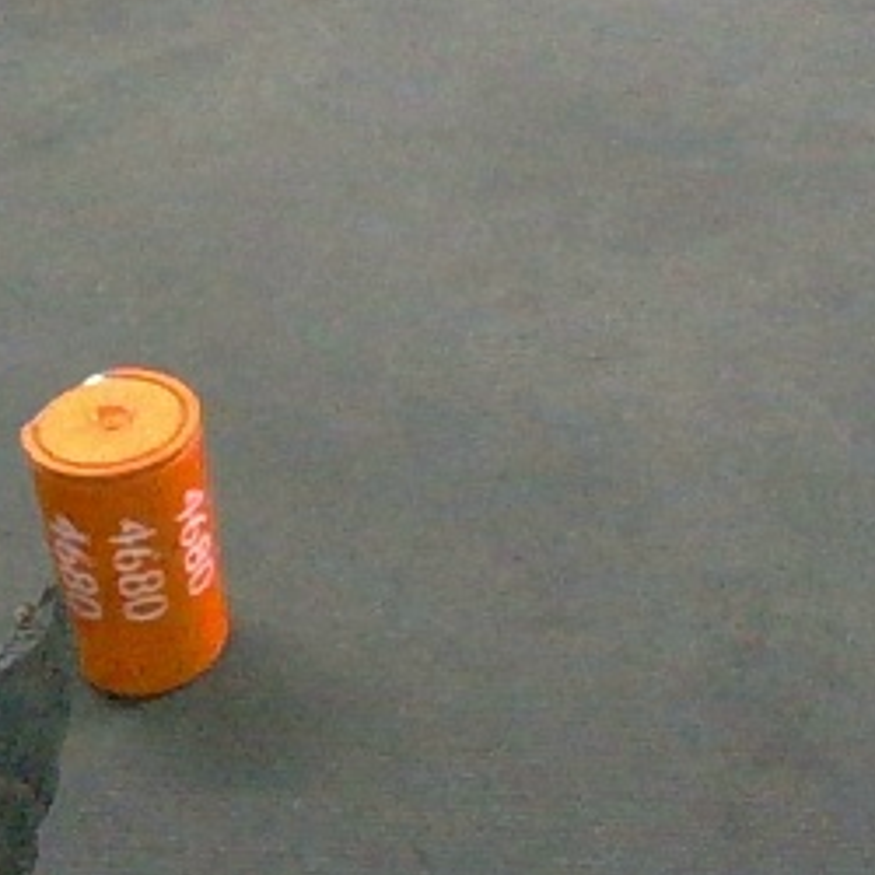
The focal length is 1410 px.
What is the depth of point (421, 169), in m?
0.704
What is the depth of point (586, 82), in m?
0.816
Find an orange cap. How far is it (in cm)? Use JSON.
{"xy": [131, 533], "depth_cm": 35.5}
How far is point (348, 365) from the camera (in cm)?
54.0
